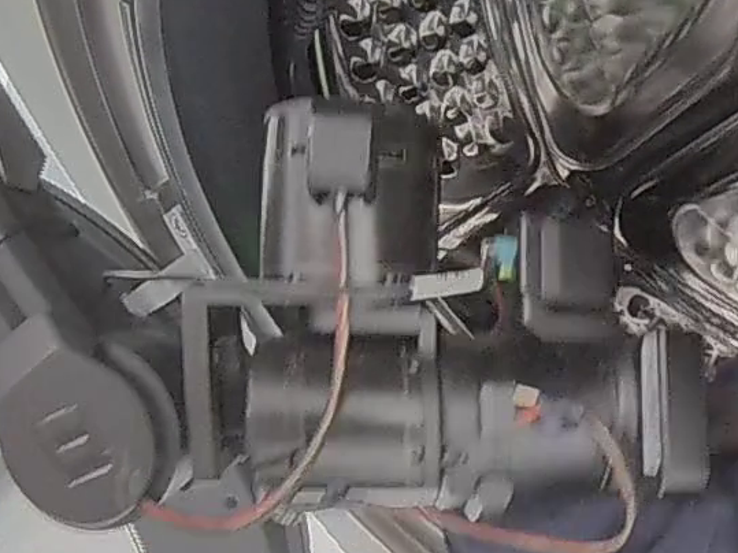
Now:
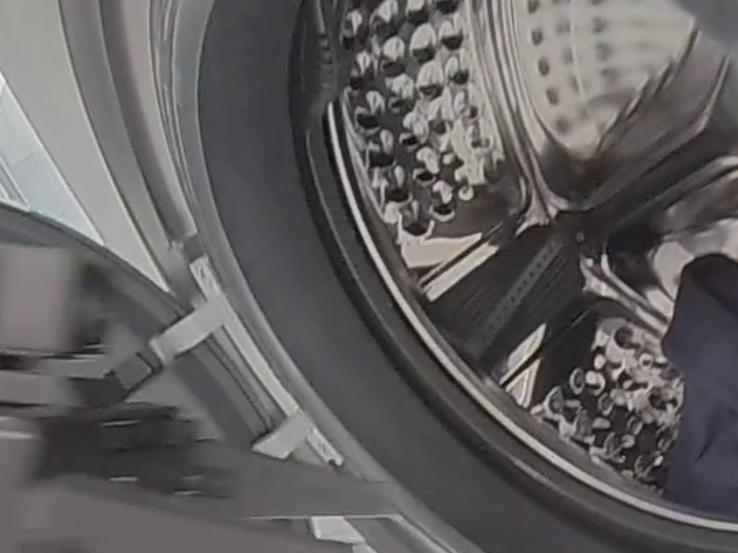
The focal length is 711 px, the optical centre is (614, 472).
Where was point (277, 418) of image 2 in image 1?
hidden
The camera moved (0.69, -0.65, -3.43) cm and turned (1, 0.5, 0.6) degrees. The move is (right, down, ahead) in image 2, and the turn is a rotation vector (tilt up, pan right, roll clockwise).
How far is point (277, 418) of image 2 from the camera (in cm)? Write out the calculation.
In image 1: hidden, so can't triangulate
Estimated depth ≈ 36.9 cm
